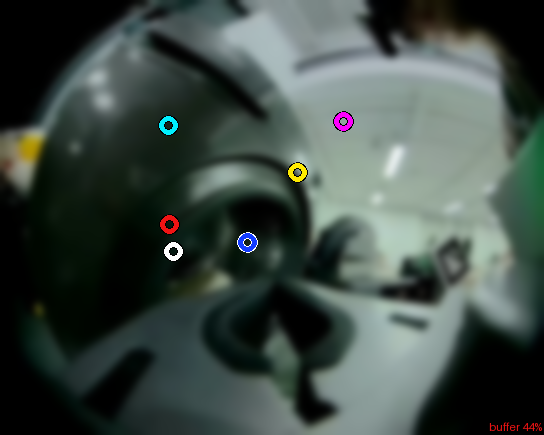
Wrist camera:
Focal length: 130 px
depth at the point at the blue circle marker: 59 centimetres
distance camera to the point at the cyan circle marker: 7 centimetres
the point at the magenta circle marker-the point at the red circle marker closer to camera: the point at the red circle marker
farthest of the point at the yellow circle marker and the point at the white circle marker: the point at the yellow circle marker
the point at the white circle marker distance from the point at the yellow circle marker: 24 centimetres
